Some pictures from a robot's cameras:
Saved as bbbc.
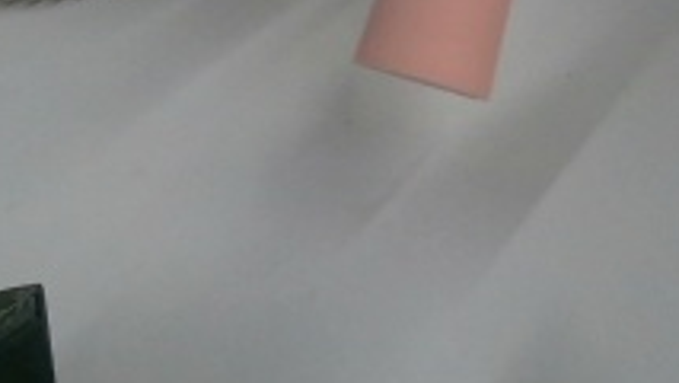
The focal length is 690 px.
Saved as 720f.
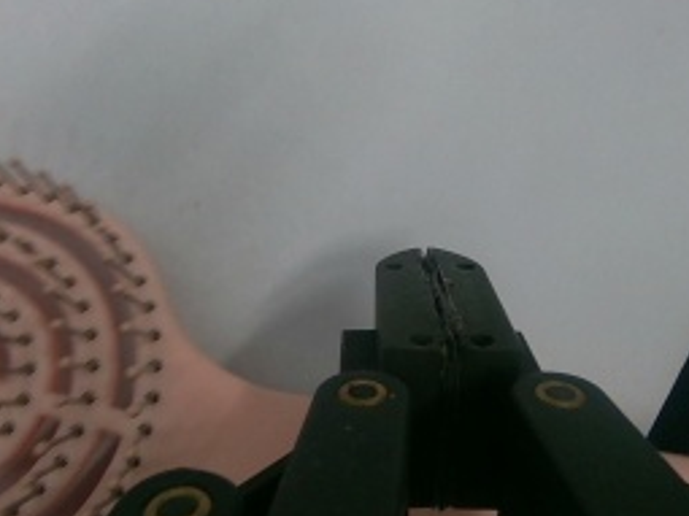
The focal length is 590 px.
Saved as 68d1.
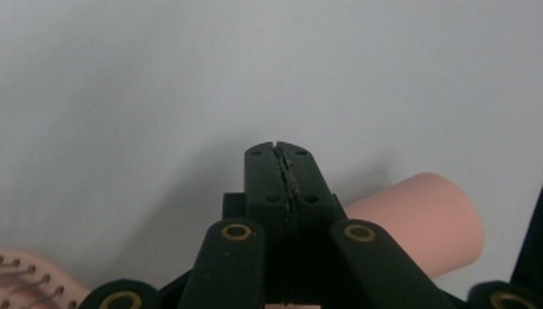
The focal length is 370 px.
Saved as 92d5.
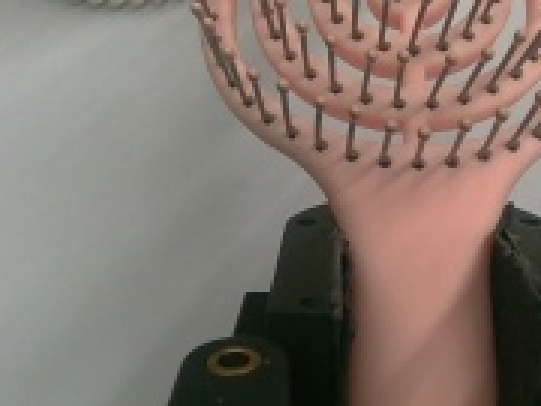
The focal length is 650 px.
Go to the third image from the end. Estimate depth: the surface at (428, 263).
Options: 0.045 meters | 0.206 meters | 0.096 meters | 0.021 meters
0.096 meters

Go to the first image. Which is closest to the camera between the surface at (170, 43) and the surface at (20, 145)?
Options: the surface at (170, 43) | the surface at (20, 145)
the surface at (20, 145)

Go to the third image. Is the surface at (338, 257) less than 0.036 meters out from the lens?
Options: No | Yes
No

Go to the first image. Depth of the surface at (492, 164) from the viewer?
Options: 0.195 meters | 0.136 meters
0.195 meters

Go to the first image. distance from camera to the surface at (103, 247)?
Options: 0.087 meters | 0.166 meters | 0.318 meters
0.166 meters

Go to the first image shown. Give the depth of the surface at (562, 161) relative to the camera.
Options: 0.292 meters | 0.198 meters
0.198 meters

